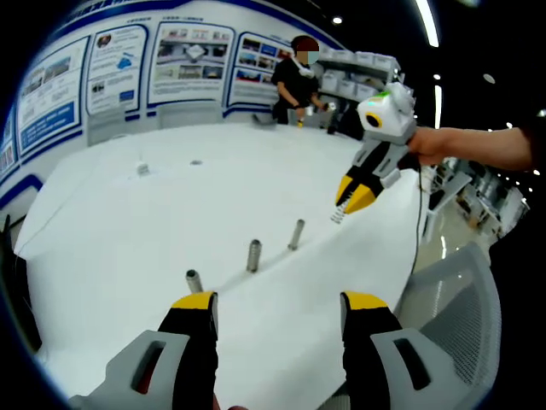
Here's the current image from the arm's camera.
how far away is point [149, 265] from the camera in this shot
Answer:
approximately 21.0 centimetres
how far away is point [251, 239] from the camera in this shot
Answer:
approximately 30.0 centimetres
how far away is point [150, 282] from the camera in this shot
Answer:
approximately 19.0 centimetres
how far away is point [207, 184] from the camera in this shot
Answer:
approximately 41.4 centimetres
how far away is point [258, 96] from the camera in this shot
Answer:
approximately 218.0 centimetres
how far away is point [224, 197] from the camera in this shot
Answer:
approximately 38.2 centimetres
